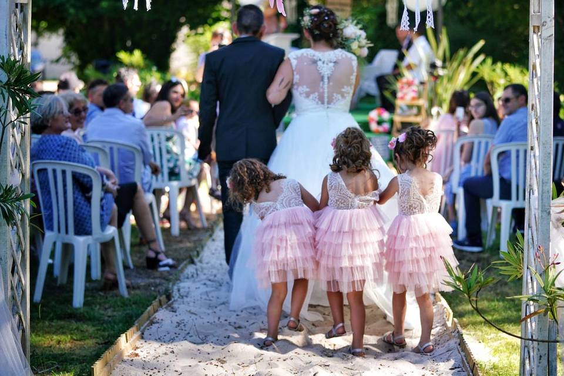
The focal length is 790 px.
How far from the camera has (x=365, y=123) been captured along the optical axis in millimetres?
13625

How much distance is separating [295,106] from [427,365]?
7.09 feet

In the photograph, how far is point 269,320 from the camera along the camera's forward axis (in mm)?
4598

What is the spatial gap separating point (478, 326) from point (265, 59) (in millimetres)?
2329

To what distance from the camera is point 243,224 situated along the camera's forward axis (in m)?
5.56

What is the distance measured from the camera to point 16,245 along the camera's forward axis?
378 centimetres

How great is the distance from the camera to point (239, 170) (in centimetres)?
458

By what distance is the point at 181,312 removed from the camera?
5316mm

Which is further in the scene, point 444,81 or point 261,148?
point 444,81

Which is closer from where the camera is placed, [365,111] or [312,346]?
[312,346]

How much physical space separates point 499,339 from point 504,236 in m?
2.21

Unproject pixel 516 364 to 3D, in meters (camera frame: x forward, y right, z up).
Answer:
(4.24, 1.26, -0.95)

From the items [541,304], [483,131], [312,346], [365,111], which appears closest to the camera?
[541,304]

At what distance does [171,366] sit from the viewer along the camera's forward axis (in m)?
4.20

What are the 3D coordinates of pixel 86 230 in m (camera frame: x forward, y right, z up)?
(5.61, -1.39, -0.30)

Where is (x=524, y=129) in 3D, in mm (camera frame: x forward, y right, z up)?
(6887, 2115, 509)

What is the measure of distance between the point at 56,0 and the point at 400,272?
41.1ft

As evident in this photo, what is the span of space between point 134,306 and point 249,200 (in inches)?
56.0

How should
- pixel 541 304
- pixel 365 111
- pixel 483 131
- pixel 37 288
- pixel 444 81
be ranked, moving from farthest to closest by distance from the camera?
1. pixel 365 111
2. pixel 444 81
3. pixel 483 131
4. pixel 37 288
5. pixel 541 304

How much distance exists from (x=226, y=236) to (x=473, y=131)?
315cm

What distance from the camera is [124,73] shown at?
348 inches

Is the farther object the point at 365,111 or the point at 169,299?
the point at 365,111

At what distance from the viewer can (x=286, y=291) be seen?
4.66 meters
